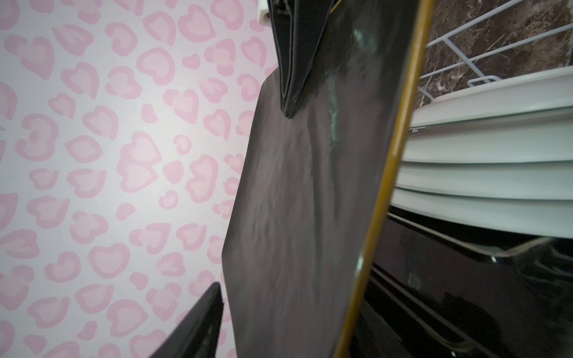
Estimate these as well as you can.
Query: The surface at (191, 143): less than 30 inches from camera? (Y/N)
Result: Y.
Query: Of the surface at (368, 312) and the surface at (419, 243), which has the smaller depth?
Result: surface at (368, 312)
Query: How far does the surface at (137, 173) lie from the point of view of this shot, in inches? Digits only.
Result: 16.7
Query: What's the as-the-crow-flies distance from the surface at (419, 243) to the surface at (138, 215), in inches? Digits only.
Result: 19.3
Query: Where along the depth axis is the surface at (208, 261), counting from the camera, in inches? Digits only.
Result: 18.3
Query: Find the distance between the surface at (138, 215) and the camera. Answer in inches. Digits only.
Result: 16.8
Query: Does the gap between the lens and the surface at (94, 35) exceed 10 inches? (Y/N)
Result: Y.
